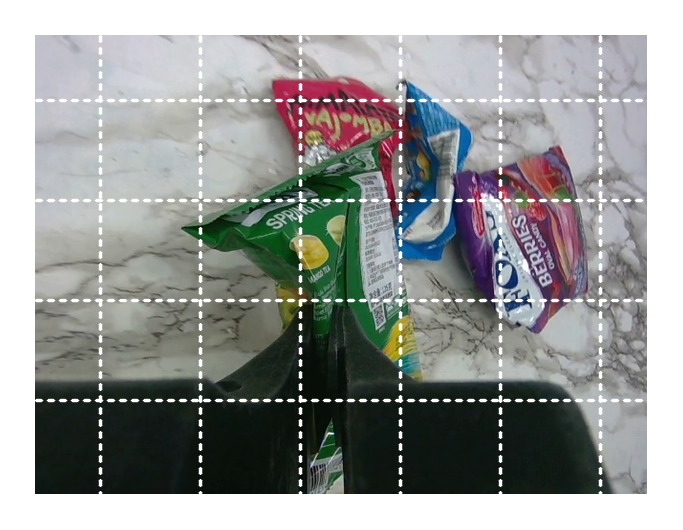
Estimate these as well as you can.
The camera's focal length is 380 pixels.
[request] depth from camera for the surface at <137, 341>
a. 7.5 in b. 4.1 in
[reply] a. 7.5 in
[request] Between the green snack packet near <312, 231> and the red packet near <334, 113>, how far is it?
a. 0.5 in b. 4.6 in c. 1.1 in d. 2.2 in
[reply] b. 4.6 in
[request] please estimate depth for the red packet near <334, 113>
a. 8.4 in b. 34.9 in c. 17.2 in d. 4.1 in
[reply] a. 8.4 in
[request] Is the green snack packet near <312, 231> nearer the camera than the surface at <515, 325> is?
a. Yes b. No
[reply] a. Yes
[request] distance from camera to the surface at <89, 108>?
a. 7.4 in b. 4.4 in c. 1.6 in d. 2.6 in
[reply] a. 7.4 in
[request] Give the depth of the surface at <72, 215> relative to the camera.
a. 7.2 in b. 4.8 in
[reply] a. 7.2 in
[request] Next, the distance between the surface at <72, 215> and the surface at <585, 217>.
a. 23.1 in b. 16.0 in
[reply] b. 16.0 in
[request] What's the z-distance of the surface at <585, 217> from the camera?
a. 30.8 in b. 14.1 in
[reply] b. 14.1 in
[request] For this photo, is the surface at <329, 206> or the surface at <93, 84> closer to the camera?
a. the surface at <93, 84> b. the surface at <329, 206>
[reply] b. the surface at <329, 206>
